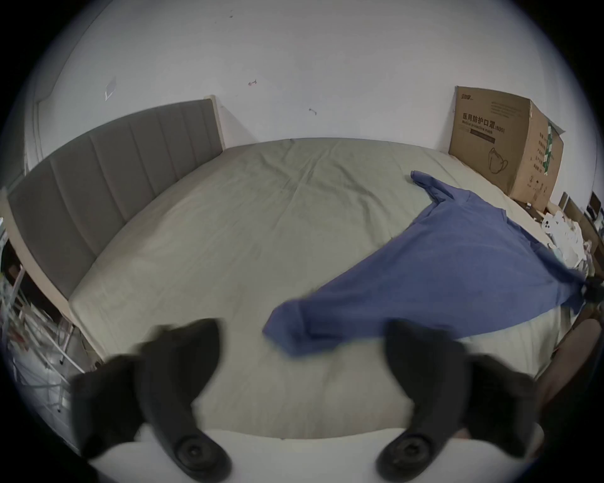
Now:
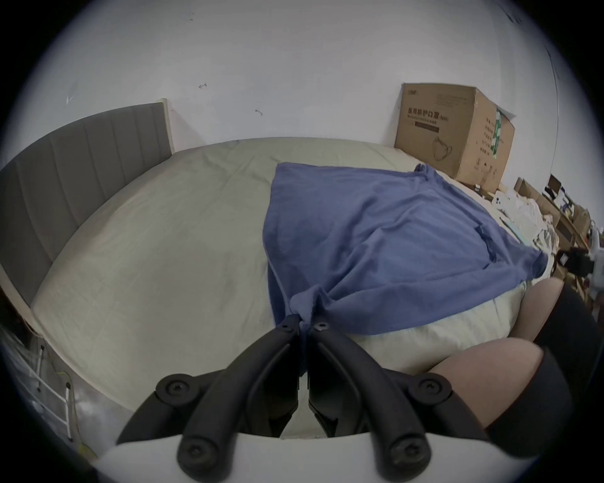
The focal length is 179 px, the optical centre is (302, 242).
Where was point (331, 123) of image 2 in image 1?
[387, 125]
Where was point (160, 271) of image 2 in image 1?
[235, 295]
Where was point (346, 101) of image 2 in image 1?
[401, 103]
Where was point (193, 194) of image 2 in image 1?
[258, 202]
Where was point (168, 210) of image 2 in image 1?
[232, 219]
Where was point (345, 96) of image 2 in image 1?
[400, 98]
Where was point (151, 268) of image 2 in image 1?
[222, 289]
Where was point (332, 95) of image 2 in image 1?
[387, 96]
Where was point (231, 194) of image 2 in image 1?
[301, 207]
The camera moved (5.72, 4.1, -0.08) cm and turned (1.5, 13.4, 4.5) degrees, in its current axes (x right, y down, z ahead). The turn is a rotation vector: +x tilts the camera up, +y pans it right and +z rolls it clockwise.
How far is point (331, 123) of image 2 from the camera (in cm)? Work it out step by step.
In image 1: (387, 125)
Lens distortion: too large to triangulate
Depth by eye ≈ 95.3 cm
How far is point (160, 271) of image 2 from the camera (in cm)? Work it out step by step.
In image 1: (235, 295)
Lens distortion: too large to triangulate
Depth by eye ≈ 17.9 cm
